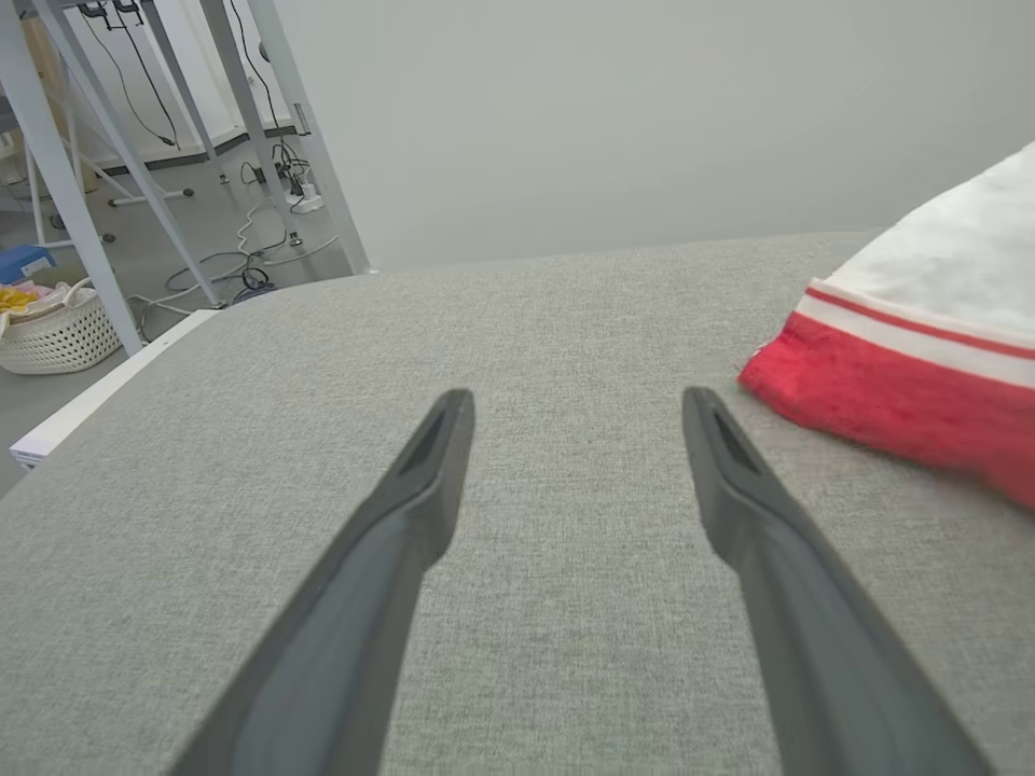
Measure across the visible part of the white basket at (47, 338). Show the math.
Actual span ≈ 13.0 cm
Edge pixels: (35, 315), (65, 372)
Apparent span = √((65 - 35)² + (372 - 315)²) = 64 px
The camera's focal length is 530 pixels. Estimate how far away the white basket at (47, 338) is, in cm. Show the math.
Distance = focal length · actual span / apparent span = 530 · 13.0 / 64 = 107.7 cm
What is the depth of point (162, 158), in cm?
217.1
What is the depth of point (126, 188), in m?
2.256
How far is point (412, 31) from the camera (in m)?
0.526
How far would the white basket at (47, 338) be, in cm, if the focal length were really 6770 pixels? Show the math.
Distance = focal length · actual span / apparent span = 6770 · 13.0 / 64 = 1375.2 cm
